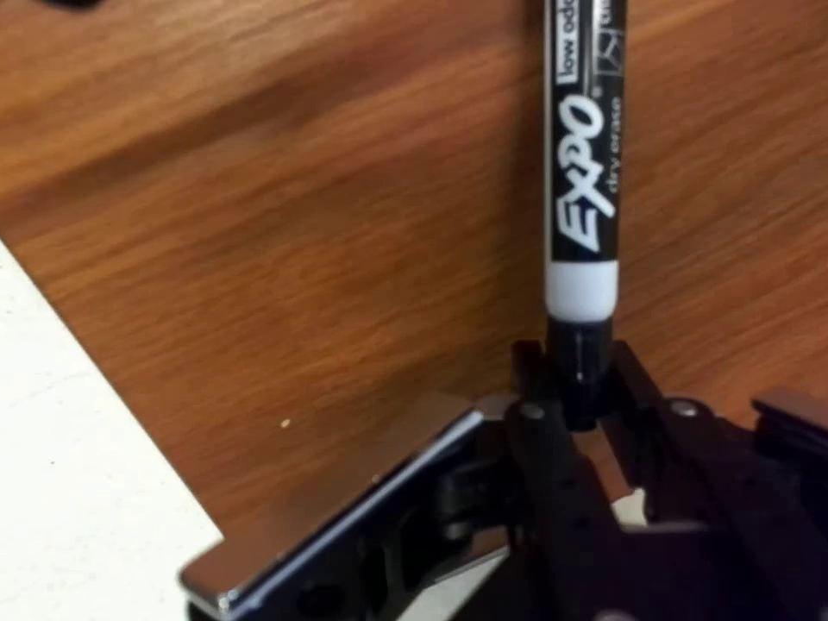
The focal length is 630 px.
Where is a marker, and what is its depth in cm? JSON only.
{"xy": [582, 244], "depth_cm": 14.0}
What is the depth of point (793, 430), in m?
0.121
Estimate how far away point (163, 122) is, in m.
0.142
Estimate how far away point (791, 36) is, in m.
0.156
